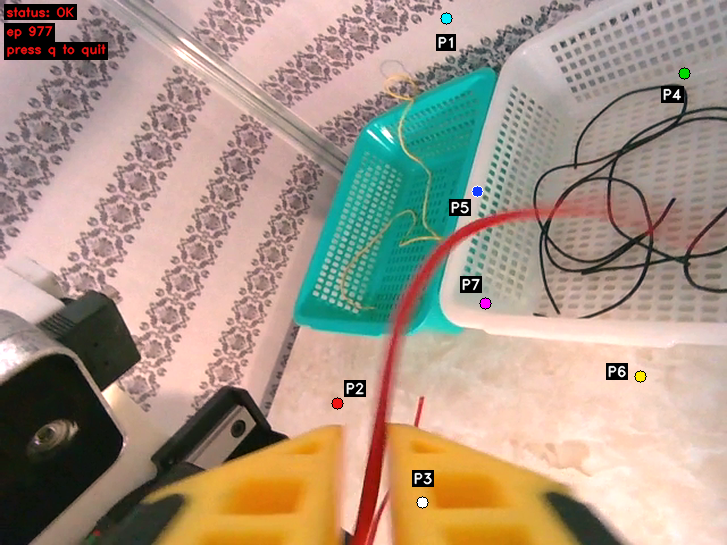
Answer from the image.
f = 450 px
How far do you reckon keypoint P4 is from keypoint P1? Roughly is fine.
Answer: Around 28cm.
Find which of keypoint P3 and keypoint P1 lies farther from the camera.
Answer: It would be keypoint P1.
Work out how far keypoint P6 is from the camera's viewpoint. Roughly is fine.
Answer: It's 38cm away.
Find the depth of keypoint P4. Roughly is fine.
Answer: Keypoint P4 sits about 45cm away.
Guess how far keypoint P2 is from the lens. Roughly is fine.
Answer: Looks like 65cm.
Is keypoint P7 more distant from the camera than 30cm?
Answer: yes
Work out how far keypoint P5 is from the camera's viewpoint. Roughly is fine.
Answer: The camera is 47cm from keypoint P5.
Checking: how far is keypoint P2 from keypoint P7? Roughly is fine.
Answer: 30cm
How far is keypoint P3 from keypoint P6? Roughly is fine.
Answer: It comes to 39cm.
